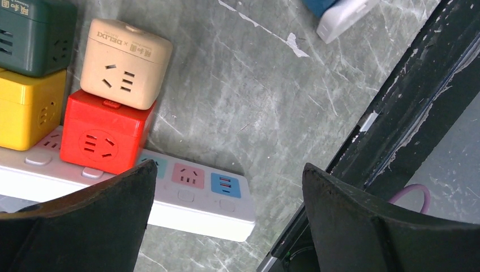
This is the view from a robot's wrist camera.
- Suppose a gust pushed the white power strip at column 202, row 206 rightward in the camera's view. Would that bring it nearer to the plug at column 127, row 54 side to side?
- No
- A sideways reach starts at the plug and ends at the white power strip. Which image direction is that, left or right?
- Right
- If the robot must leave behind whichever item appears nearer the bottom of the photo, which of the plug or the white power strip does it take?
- The plug
